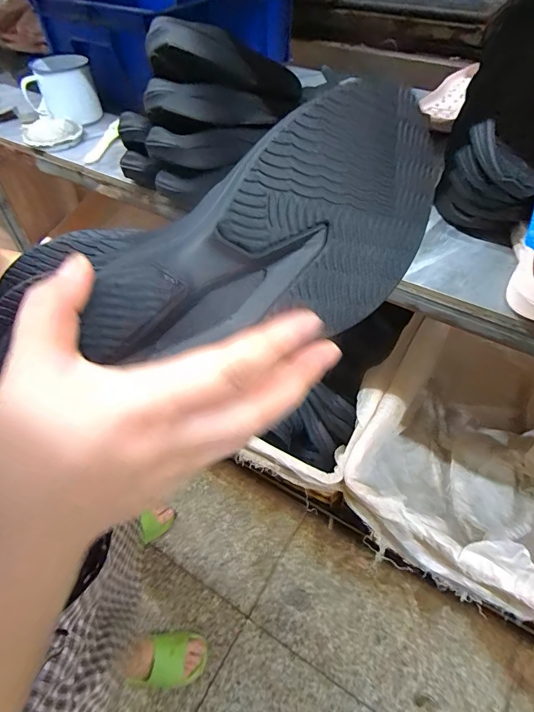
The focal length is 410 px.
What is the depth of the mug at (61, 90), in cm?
78.2
